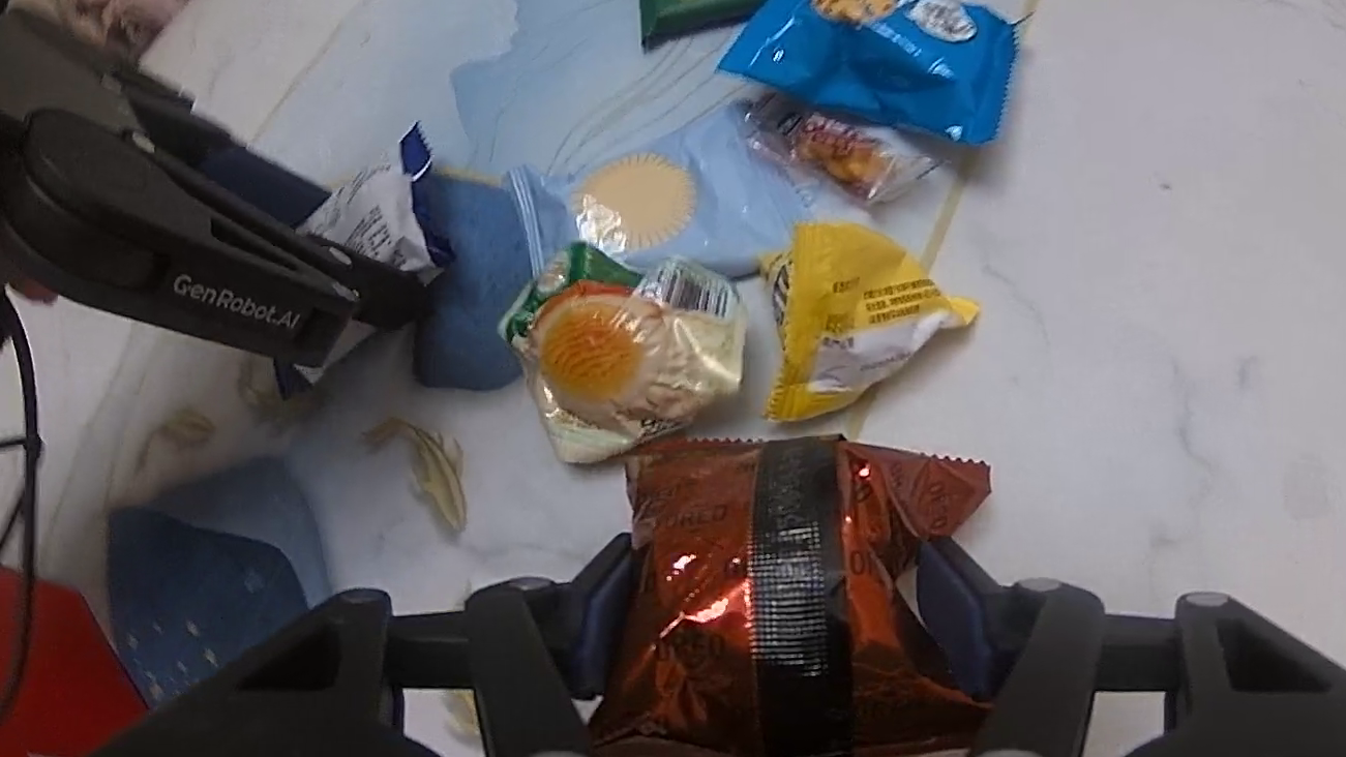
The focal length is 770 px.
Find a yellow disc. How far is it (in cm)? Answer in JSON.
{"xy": [638, 201], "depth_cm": 22.0}
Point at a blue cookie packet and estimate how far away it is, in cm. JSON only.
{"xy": [886, 52], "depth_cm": 21.6}
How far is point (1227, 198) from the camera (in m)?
0.224
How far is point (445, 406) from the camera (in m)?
0.220
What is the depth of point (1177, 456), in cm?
19.5
